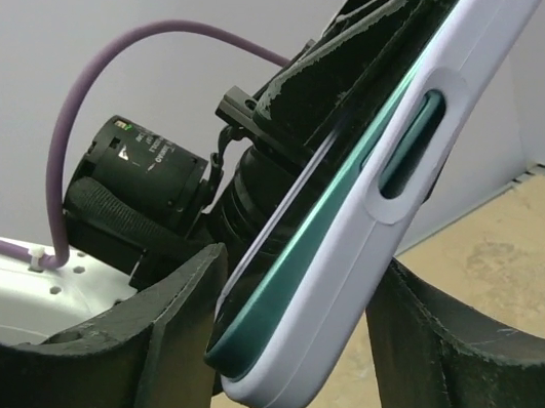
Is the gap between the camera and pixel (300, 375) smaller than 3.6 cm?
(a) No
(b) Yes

a

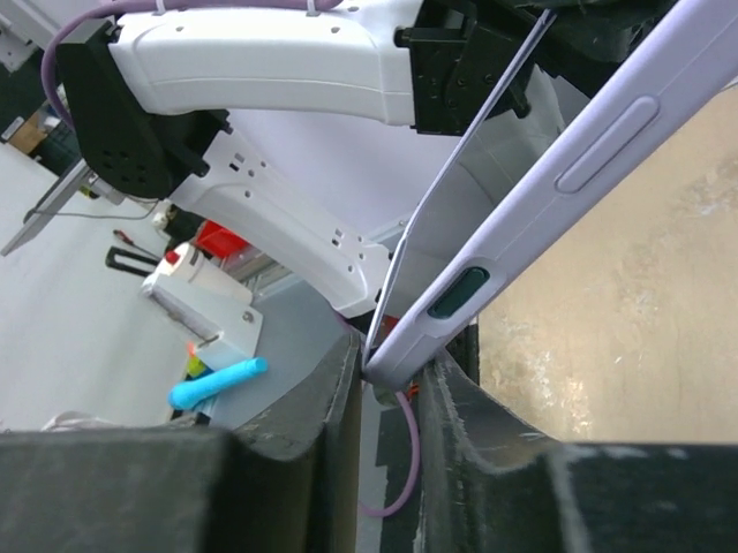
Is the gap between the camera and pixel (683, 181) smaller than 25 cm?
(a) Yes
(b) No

b

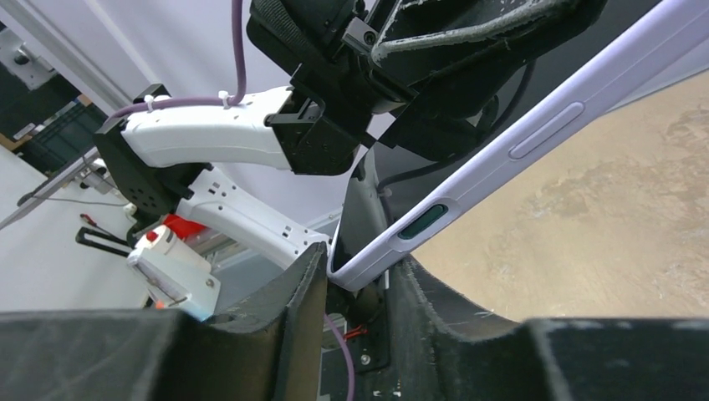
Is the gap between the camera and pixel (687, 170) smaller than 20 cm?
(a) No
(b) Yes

a

